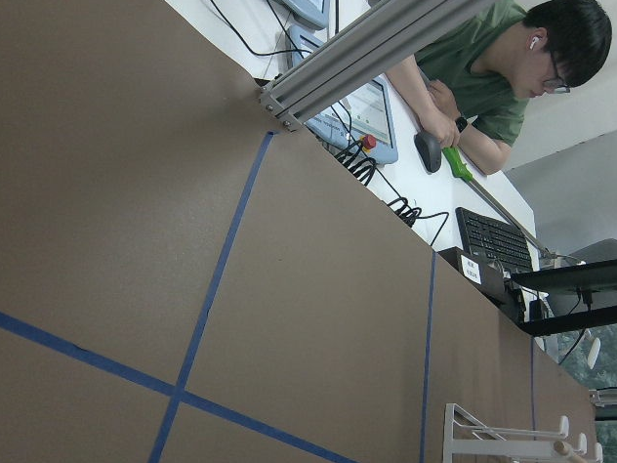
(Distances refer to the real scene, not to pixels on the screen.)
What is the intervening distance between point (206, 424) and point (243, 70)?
427 millimetres

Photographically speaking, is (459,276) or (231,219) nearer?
(231,219)

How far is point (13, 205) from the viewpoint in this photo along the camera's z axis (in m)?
0.358

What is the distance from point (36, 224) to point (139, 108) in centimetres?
16.4

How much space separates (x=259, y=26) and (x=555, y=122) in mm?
1914

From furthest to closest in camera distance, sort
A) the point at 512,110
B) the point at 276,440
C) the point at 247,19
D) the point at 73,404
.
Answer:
the point at 512,110
the point at 247,19
the point at 276,440
the point at 73,404

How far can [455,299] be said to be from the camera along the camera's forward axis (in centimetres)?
83.6

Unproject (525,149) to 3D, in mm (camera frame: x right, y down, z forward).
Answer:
(1087, -408, 2274)

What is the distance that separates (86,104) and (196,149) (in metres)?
0.119

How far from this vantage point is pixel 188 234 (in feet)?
1.532

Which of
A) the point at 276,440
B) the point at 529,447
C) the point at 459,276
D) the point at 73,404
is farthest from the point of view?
the point at 459,276

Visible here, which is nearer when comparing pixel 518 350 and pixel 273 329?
pixel 273 329

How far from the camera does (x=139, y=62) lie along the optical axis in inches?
19.11

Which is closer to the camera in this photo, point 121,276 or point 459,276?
point 121,276

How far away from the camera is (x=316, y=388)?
0.531 meters

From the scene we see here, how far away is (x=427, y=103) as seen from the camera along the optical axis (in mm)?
1142

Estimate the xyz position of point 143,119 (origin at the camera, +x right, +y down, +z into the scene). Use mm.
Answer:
(-170, -115, 467)

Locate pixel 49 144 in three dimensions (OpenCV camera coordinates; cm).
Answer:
(-22.5, -7.6, 39.3)

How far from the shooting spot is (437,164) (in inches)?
45.28

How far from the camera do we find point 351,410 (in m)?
0.562

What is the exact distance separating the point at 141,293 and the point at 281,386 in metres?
0.186

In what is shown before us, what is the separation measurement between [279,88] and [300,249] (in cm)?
20.5

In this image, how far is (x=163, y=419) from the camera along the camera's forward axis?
39.3 centimetres
